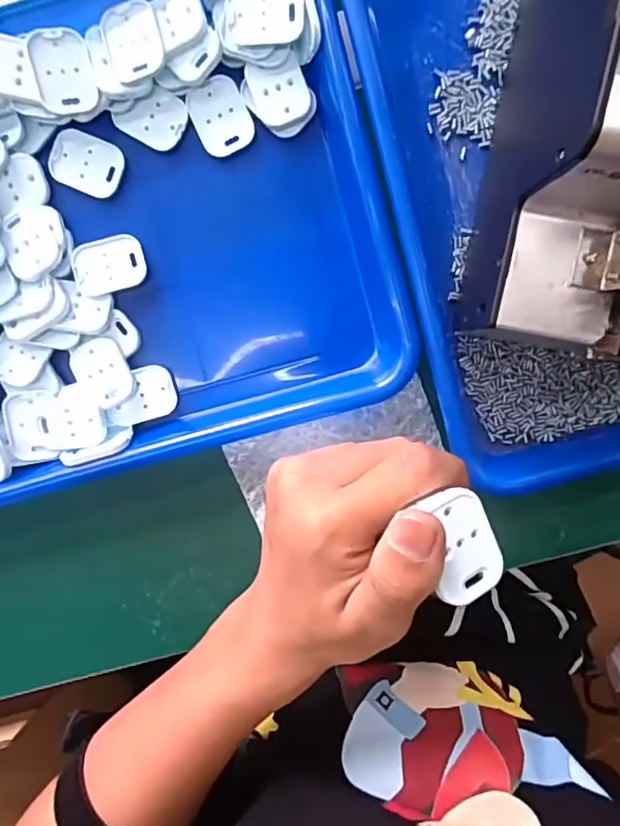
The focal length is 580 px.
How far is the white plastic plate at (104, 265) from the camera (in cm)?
32.8
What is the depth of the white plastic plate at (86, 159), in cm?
32.2
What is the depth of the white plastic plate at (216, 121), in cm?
31.8
